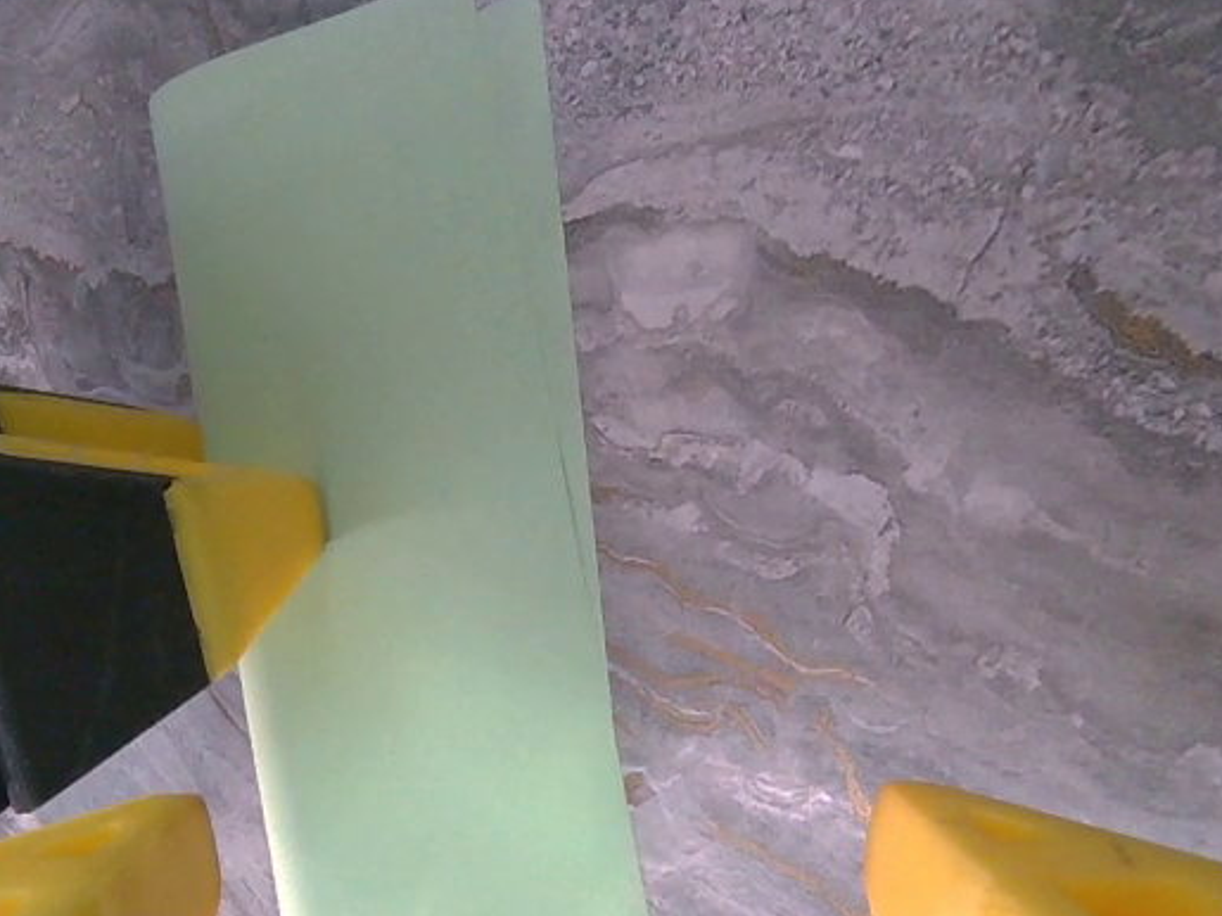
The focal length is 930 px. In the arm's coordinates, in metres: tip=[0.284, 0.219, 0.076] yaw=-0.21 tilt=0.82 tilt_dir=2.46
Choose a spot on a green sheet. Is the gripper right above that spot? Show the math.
Green sheet: pixel (357, 167)
Spot straight below the gripper: (823, 687)
Offset right in the image: about -0.100 m
Offset up in the image: about 0.091 m
Image right, in the arm's axes = (cos(yaw), sin(yaw)) = (cos(-0.21), sin(-0.21)) = (0.978, -0.208)
Image up, in the arm's axes = (-sin(yaw), cos(yaw)) = (0.208, 0.978)
Move = offset right * image right + offset up * image up = -0.100 * (0.978, -0.208) + 0.091 * (0.208, 0.978) = (-0.079, 0.110) m
Goal = tip + move = (0.284, 0.219) + (-0.079, 0.110) = (0.205, 0.329) m
Length of the move = sqrt((-0.079)^2 + 0.110^2) = 0.135 m
Lined up (within 0.02 m)? 0.135 >= 0.02, so no
